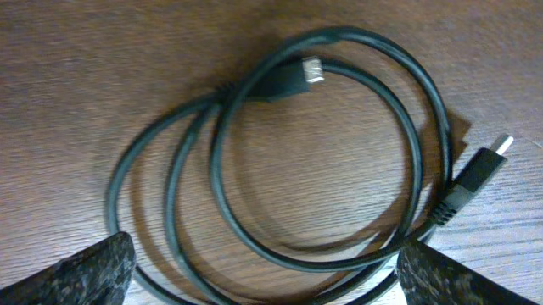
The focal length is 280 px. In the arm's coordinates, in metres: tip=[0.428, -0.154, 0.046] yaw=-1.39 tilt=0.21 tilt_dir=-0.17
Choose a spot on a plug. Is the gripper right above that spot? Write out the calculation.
Plug: at (485, 163)
Going straight down, the gripper lands at: (263, 191)
Error right in the picture ≈ 0.107 m
Error up in the picture ≈ 0.019 m
Picture right, in the arm's axes = (cos(yaw), sin(yaw)) = (cos(-1.39), sin(-1.39)) = (0.180, -0.984)
Picture up, in the arm's axes = (-sin(yaw), cos(yaw)) = (0.984, 0.180)
Move = error right × picture right + error up × picture up = 0.107 × (0.180, -0.984) + 0.019 × (0.984, 0.180) = (0.038, -0.102) m
Target = tip + move = (0.428, -0.154) + (0.038, -0.102) = (0.466, -0.256) m
Distance to move = √(0.038² + (-0.102)²) = 0.109 m
Lined up (within 0.02 m)? 0.109 ≥ 0.02, so no
